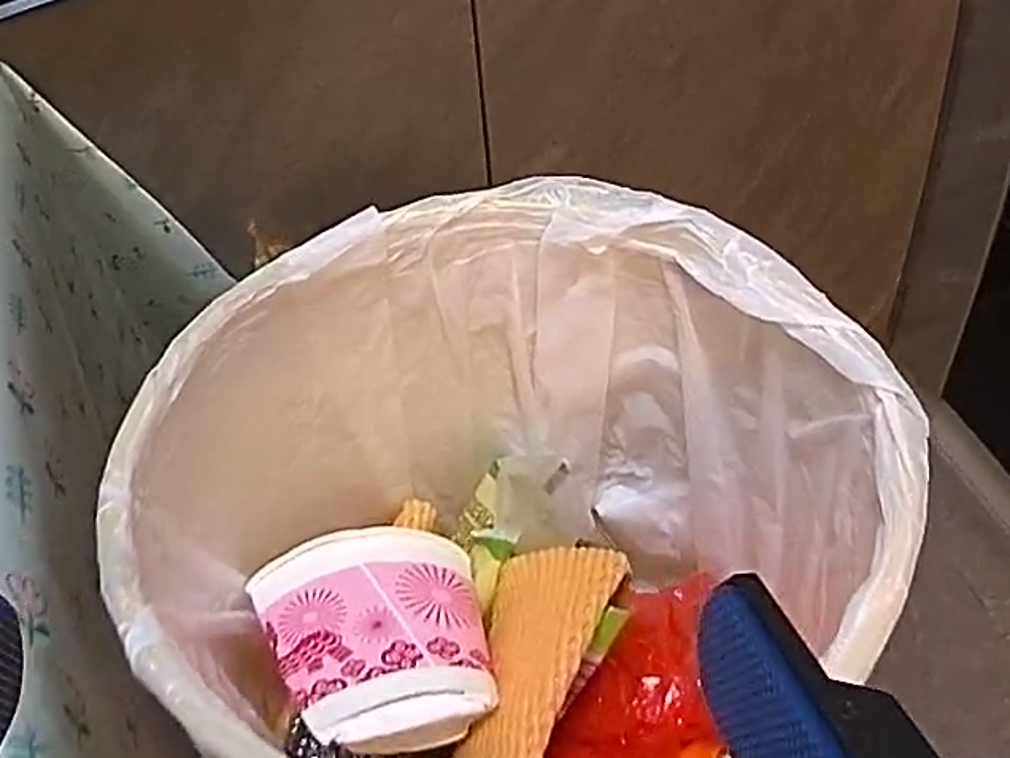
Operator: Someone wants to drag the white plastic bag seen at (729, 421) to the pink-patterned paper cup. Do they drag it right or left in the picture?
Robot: left
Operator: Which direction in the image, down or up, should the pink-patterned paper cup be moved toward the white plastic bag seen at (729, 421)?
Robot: up
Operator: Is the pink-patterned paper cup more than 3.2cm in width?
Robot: yes
